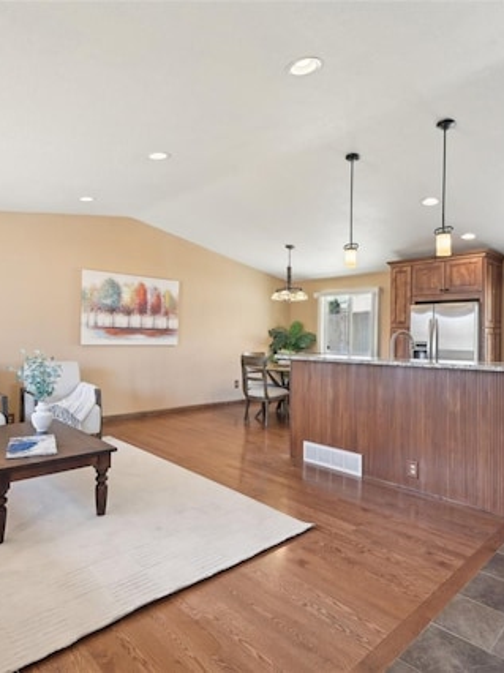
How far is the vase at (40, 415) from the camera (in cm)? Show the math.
Edge pixels: (42, 401), (42, 433)
Real size ~ 24.1 cm
Apparent size = 433 - 401 = 32 px
Focal length ~ 420 px
Depth = focal length * real size / apparent size = 420 * 24.1 / 32 = 316.3 cm
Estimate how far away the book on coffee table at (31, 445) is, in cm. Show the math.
Edge pixels: (6, 448), (57, 443)
Real size ~ 33.1 cm
Apparent size = sqrt((57 - 6)**2 + (448 - 443)**2) = 51 px
Depth = focal length * real size / apparent size = 420 * 33.1 / 51 = 272.6 cm
